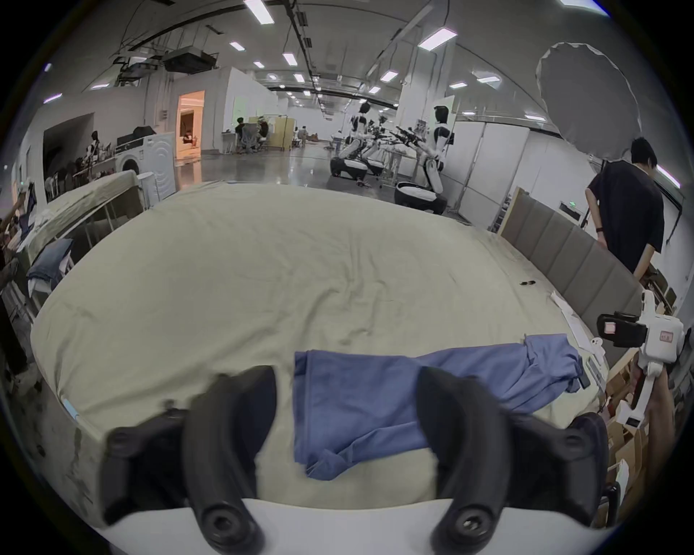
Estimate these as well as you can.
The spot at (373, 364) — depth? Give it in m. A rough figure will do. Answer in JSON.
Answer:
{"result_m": 0.28}
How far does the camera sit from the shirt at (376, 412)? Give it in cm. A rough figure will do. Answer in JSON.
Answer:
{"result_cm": 23}
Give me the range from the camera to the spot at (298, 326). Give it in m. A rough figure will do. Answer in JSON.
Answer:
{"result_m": 0.31}
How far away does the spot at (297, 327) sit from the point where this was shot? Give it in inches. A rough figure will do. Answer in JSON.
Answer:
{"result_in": 12}
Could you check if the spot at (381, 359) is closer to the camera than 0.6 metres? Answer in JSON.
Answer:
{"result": true}
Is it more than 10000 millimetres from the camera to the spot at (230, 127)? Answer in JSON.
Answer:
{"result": false}
